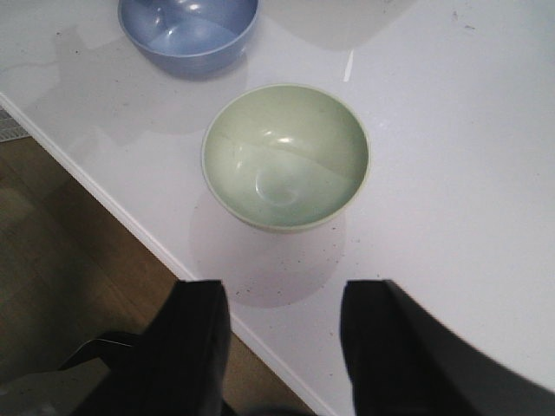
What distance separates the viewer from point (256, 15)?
1.317 feet

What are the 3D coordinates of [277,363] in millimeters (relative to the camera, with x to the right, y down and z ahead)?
(3, 126, 327)

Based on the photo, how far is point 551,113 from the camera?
427 millimetres

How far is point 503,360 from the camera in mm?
328

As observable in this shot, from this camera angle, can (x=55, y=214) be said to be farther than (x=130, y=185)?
Yes

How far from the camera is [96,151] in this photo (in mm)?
407

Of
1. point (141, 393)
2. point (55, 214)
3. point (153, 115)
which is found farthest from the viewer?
point (55, 214)

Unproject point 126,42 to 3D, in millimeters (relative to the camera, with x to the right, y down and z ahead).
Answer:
(-161, -169, 468)

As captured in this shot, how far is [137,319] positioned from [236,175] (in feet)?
2.813

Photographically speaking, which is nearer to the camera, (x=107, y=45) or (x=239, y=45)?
(x=239, y=45)

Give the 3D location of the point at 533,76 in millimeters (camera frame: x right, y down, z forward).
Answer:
(269, -126, 448)

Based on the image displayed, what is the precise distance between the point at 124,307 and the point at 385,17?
94.0cm

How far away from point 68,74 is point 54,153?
3.74 inches

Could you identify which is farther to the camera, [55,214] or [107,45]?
[55,214]

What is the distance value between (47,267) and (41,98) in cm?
85.8

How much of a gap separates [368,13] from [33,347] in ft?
3.540

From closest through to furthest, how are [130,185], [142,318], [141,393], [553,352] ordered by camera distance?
[141,393]
[553,352]
[130,185]
[142,318]

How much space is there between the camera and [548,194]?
388 millimetres

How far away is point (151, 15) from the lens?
0.456m

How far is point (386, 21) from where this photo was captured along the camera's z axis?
1.582 ft

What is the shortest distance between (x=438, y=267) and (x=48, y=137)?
37.6 cm

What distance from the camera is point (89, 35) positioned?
47.1cm

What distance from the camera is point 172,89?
1.445 feet
